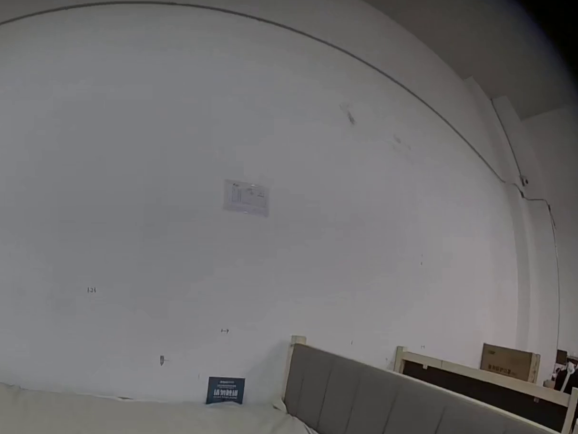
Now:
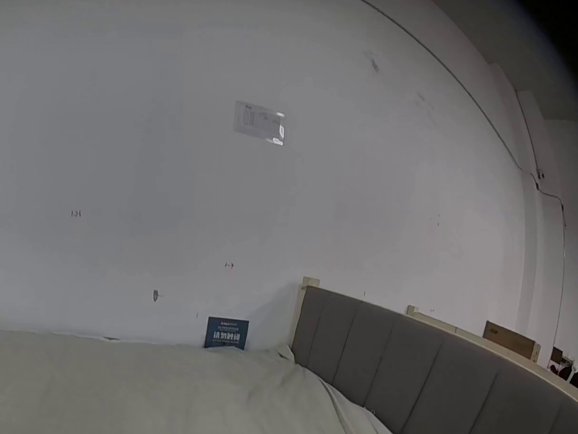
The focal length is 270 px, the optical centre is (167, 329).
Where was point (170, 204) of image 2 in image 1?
[172, 280]
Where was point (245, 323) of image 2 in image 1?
[241, 381]
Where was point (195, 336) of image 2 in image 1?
[198, 394]
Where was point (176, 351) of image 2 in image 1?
[180, 408]
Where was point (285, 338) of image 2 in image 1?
[278, 391]
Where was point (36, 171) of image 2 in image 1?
[55, 250]
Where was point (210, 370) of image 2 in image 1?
[209, 423]
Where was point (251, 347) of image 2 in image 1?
[248, 401]
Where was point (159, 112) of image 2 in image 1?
[159, 197]
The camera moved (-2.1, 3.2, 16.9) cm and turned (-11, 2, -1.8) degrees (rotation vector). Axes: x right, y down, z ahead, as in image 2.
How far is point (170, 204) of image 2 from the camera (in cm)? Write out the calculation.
Match in image 1: (172, 280)
Lens distortion: too large to triangulate
Depth ≈ 94.8 cm
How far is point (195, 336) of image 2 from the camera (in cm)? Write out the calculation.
Match in image 1: (198, 394)
Lens distortion: small
Corrected for the turn = (198, 394) rotated by (11, -2, 1.8) degrees = (187, 342)
Parallax in x = 187 - 195 = -8 px, too small to triangulate
Depth ≈ 110.0 cm
